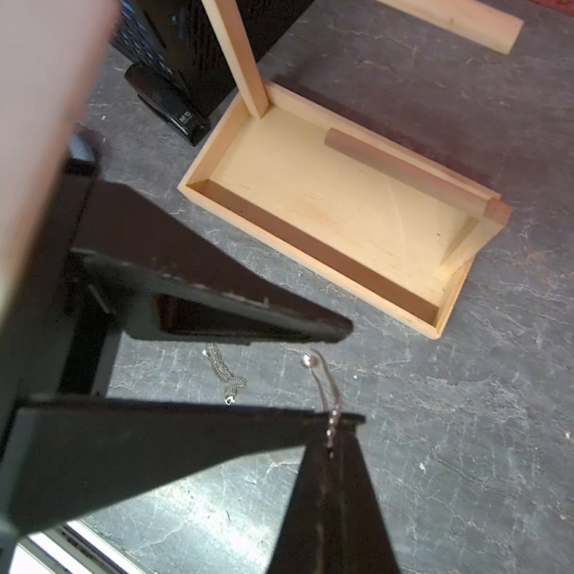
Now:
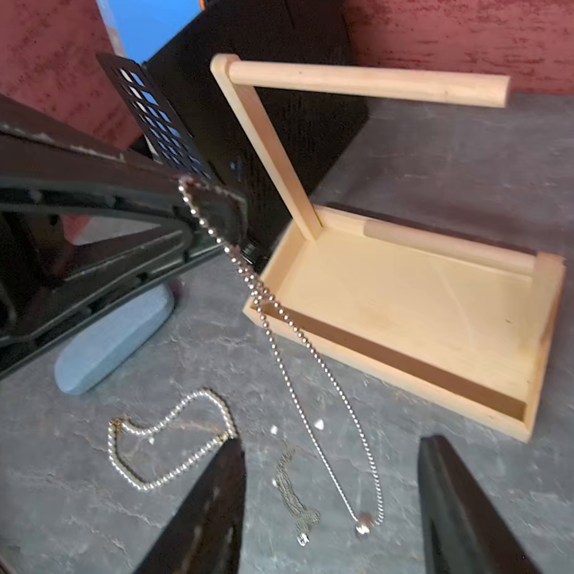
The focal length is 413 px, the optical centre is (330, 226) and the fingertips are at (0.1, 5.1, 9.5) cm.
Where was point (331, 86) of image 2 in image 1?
out of view
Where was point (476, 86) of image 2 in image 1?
[486, 22]
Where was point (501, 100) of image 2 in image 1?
[503, 47]
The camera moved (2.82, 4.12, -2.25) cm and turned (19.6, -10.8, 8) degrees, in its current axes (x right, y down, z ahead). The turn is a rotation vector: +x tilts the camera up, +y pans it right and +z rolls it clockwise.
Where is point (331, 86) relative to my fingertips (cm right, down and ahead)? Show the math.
Same point in image 1: out of view, so can't triangulate
Estimated depth ≈ 30.6 cm
Right of the camera ≈ 0.1 cm
Down from the camera ≈ -9.6 cm
From the fingertips = (right, down, depth) − fingertips = (0.1, -9.6, 30.6) − (0.1, 5.1, 9.5) = (0.0, -14.7, 21.1) cm
Between the fingers? no
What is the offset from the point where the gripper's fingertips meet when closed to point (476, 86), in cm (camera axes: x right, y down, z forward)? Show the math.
Same point in image 1: (486, 22)
Lens distortion: small
Without the rotation = (486, 22) rotated by (-19.6, 10.8, -8) degrees = (539, 144)
Disparity in x = 539 − 476 = 63 px
Pixels from centre = 539 − 330 = 209 px
Depth = (focal length × move right − pixels from centre × move ahead) ÷ disparity = (413 × 2.82 − 209 × (-2.25)) ÷ 63 = (1164.66 − (-470.25)) ÷ 63 = 1634.91 ÷ 63 = 26.0 cm
Right of the camera ≈ 9.2 cm
Down from the camera ≈ -8.2 cm
From the fingertips = (right, down, depth) − fingertips = (9.2, -8.2, 26.0) − (0.1, 5.1, 9.5) = (9.1, -13.3, 16.5) cm
Between the fingers? no
